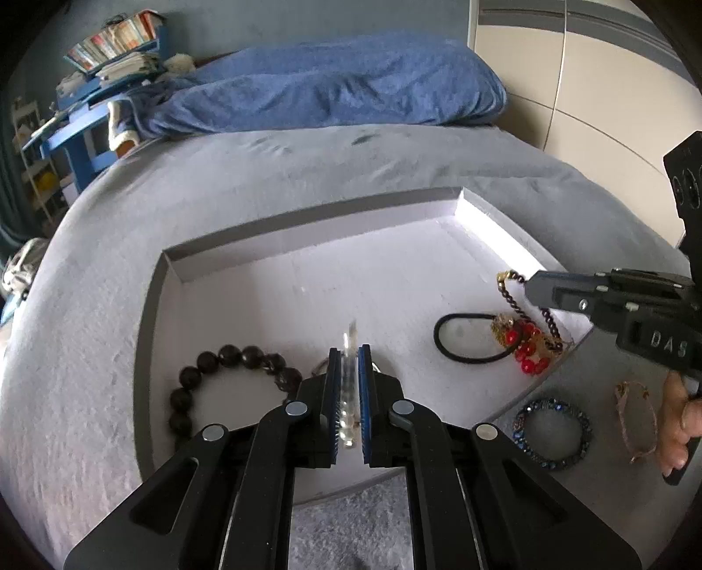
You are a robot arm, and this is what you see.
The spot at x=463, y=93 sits 65 cm from the camera.
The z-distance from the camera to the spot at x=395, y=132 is 57 cm.
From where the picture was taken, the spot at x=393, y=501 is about 10 cm away.
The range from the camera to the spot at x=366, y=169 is 38 cm.
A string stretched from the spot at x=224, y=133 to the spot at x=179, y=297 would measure 68 cm.
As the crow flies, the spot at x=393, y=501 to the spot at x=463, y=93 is 99 cm.
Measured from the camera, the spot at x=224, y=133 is 63 cm away.
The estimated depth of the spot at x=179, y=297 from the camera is 19 cm.
